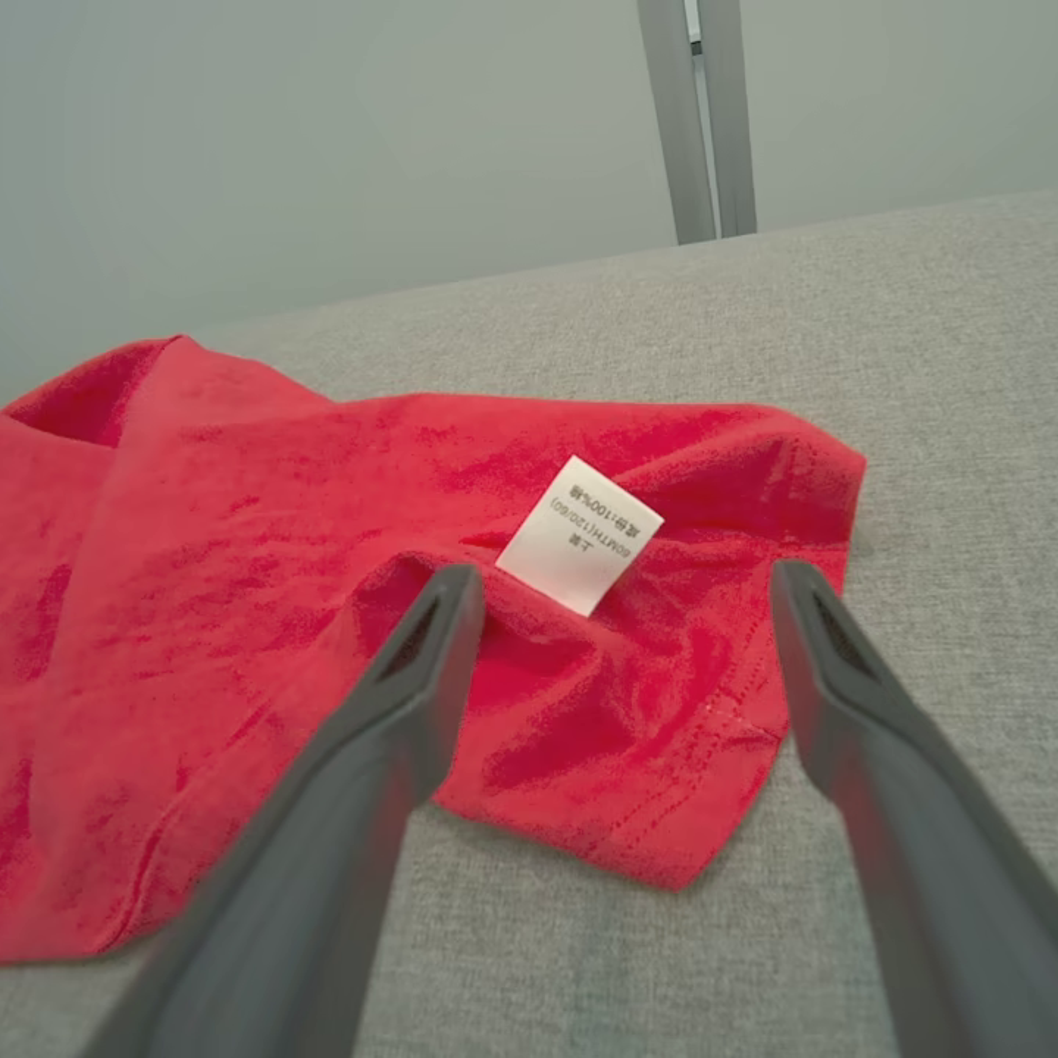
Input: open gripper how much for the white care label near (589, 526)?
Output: 2.5 centimetres
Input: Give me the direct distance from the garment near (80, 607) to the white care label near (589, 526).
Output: 13.7 centimetres
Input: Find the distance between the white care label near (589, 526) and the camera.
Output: 16.5 centimetres
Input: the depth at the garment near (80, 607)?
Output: 18.6 centimetres
